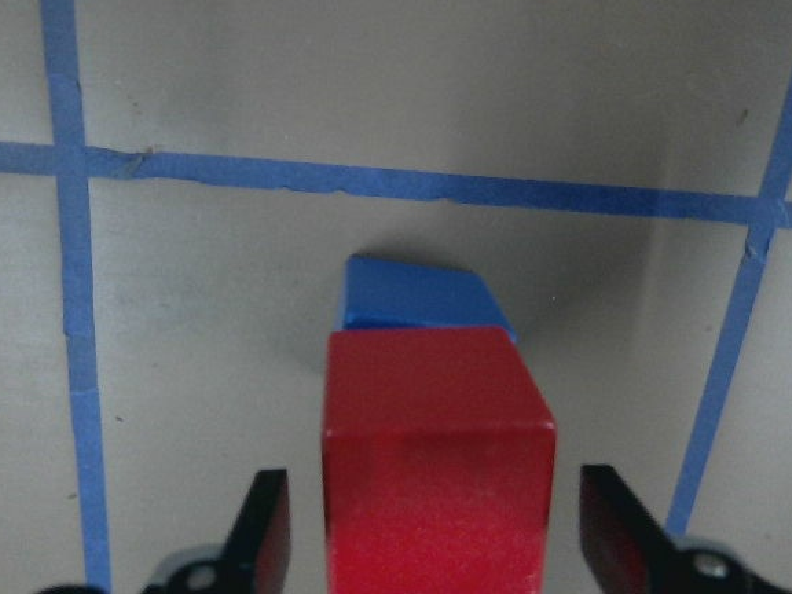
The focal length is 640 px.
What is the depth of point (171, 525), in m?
0.254
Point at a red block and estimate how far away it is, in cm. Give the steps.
Pixel: (439, 446)
Opposite edges: (323, 460), (553, 460)
Apparent span = 553 - 323 = 230 px
True span ~ 4.5 cm
Distance from the camera = focal length * true span / apparent span = 640 * 4.5 / 230 = 12.5 cm
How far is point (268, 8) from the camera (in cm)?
19.4
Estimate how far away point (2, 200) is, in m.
0.208
